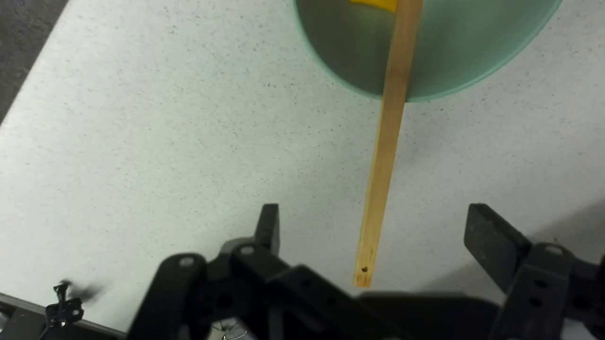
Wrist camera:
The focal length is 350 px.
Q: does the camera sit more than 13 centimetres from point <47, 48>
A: yes
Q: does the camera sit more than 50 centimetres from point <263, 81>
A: no
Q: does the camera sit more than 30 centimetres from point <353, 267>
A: yes
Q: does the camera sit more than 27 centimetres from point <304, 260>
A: yes
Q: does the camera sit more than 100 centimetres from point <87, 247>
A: no
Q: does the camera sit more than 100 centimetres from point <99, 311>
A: no
